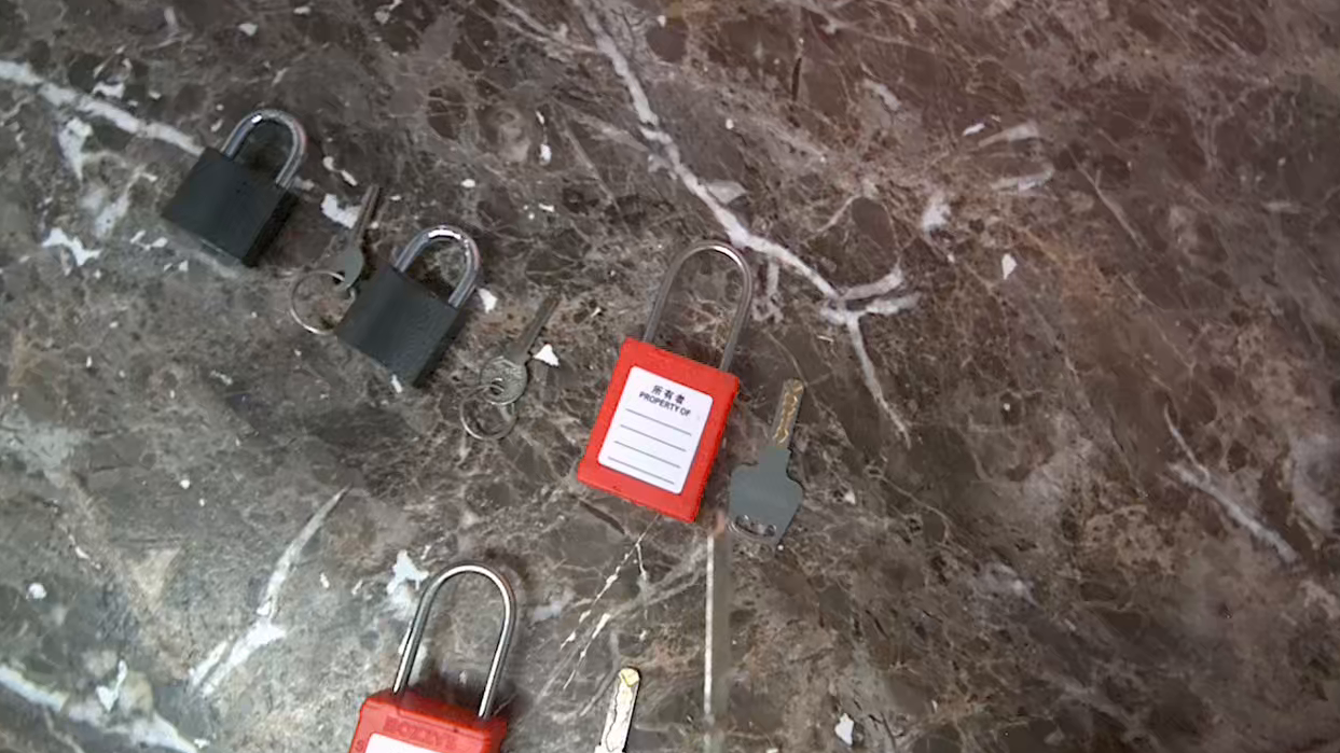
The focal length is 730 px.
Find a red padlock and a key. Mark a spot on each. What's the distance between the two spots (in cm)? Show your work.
Red padlock: pixel (425, 751), depth ≈ 20.8 cm
Key: pixel (762, 490), depth ≈ 24.0 cm
Gap in the image plane ≈ 11.9 cm
Depth gap = 24.0 - 20.8 = 3.2 cm
Total distance = √(gap in the image plane² + depth gap²) = √(11.9² + 3.2²) = 12.3 cm
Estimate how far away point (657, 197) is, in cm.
26.0
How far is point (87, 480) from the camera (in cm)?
23.8
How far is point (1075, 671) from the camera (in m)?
0.23
